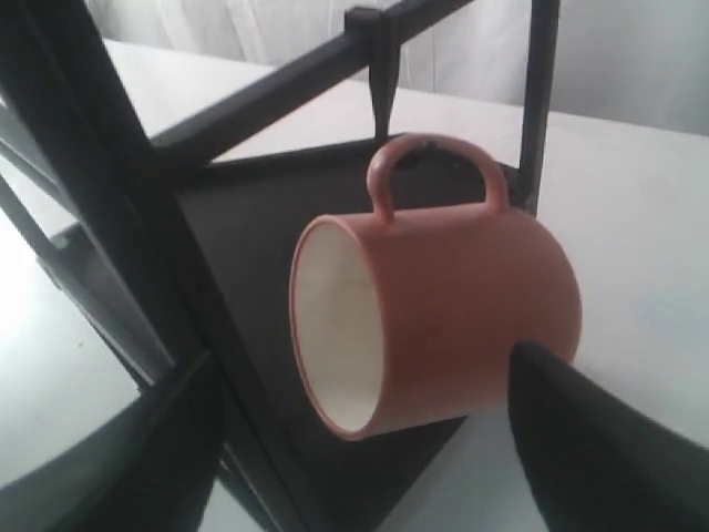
The estimated depth of the point at (691, 201) from the camera is 56.3cm.
The estimated depth of the point at (226, 319) from the camera is 17.8cm.
The estimated depth of the point at (506, 472) from the camera is 38.2cm.
The estimated depth of the point at (187, 238) from the camera is 15.2cm.
The estimated depth of the point at (468, 246) from the camera is 18.8cm.
The estimated depth of the point at (533, 402) from the camera is 10.4cm.
